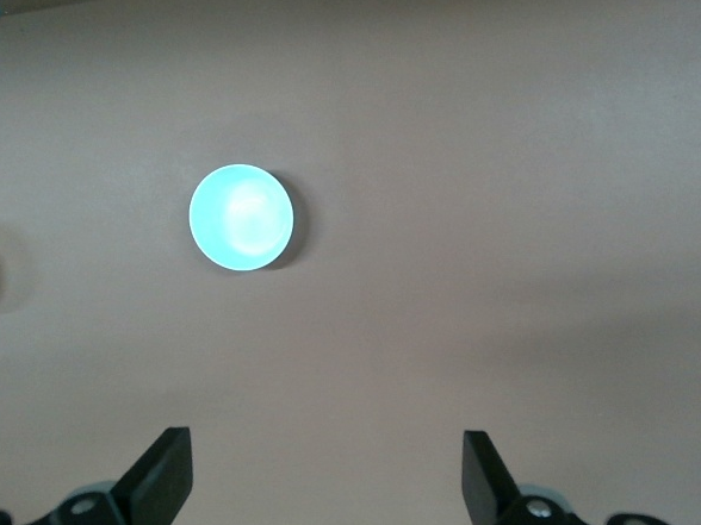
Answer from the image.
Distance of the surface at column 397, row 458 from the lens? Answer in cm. The depth is 58.6 cm.
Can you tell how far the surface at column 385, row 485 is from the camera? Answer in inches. Depth: 23.2 in.
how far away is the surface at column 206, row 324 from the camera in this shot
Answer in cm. It's 59.0 cm away.
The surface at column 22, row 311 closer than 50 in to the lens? Yep.
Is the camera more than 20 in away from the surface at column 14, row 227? Yep.
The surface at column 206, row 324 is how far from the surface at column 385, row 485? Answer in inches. It's about 12.3 in.
